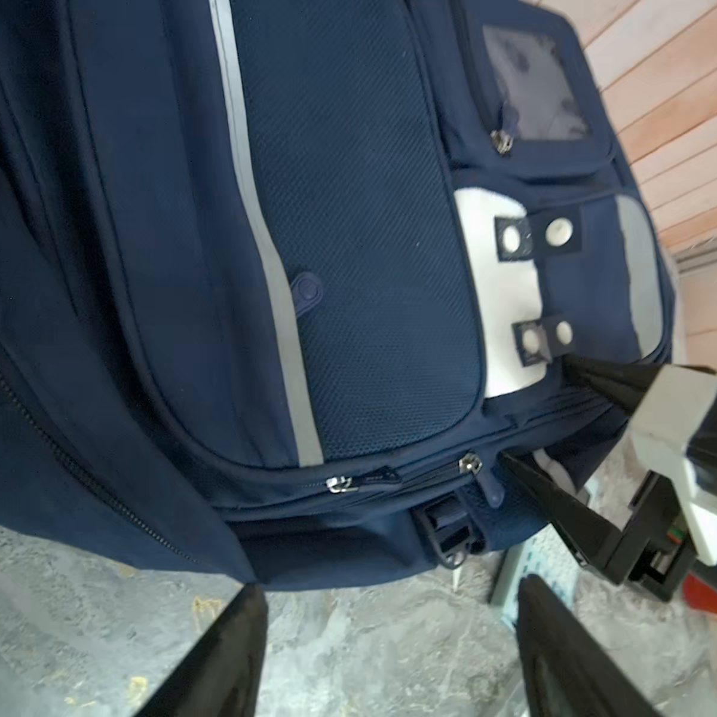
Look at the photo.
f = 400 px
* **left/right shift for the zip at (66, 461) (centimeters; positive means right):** -9.2
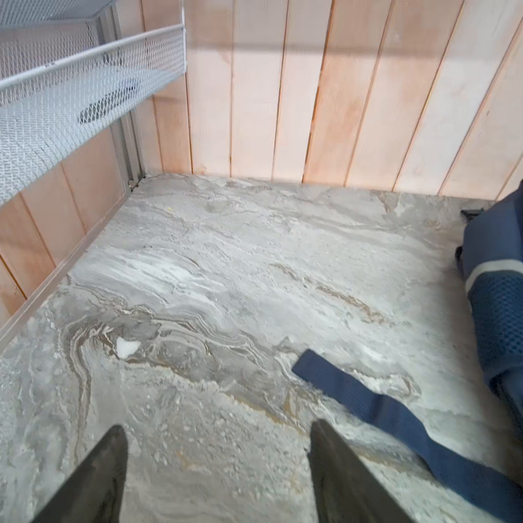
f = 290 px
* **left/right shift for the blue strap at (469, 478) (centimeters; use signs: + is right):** 15.1
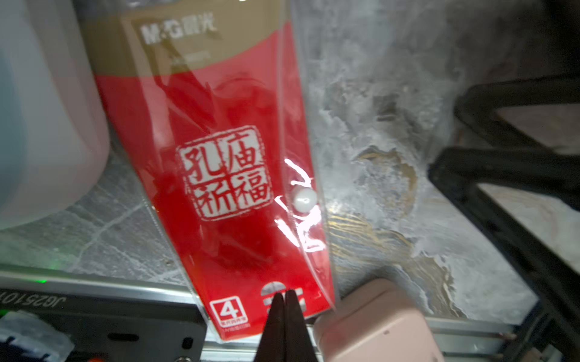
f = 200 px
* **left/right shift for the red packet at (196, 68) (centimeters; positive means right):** -3.2
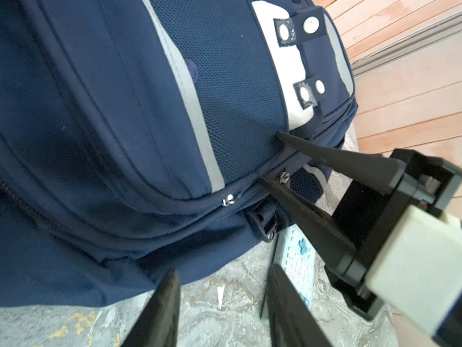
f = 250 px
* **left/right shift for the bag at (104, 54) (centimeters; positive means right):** -5.2
